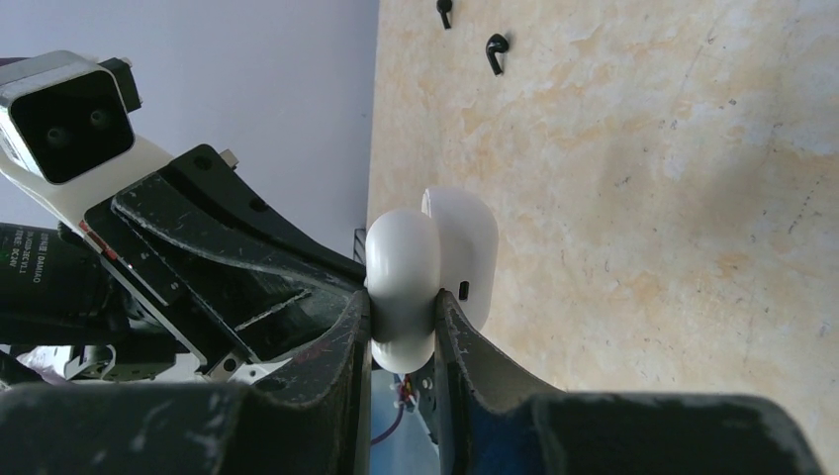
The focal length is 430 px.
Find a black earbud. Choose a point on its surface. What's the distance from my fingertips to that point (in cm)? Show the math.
Where the fingertips would meet: pixel (408, 299), depth ≈ 14.9 cm
Black earbud: pixel (497, 45), depth ≈ 33.7 cm
Ahead = object depth - fingertip depth = 33.7 - 14.9 = 18.8 cm
Right of the fingertips ≈ 6.5 cm
Down from the fingertips ≈ -17.5 cm
Total distance = sqrt(ahead^2 + right^2 + down^2) = sqrt(18.8^2 + 6.5^2 + (-17.5)^2) = 26.5 cm
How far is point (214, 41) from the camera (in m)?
0.62
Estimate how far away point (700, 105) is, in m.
0.20
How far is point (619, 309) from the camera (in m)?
0.25
